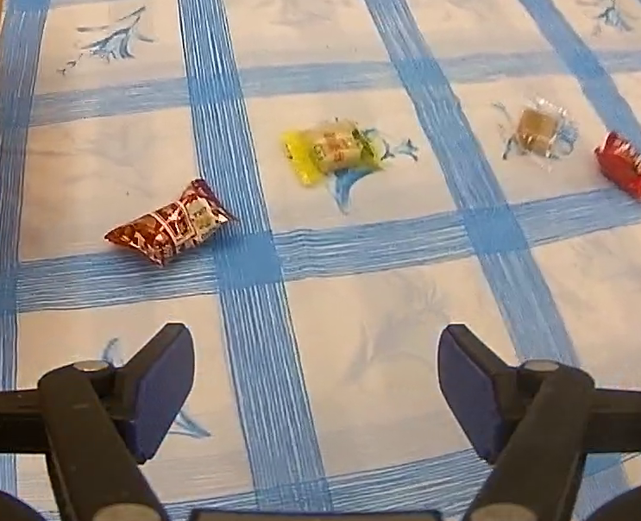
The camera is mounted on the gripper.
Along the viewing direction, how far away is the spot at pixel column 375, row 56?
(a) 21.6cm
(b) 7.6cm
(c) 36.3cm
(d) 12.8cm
c

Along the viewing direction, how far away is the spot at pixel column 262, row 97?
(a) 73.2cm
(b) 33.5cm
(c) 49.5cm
b

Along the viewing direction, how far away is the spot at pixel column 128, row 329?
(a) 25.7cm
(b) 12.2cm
a

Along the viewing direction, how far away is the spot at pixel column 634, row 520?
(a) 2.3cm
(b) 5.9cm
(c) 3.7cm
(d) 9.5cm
b

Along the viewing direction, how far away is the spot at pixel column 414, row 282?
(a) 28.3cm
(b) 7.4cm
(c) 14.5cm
a

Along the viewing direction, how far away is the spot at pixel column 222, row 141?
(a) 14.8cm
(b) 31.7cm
b

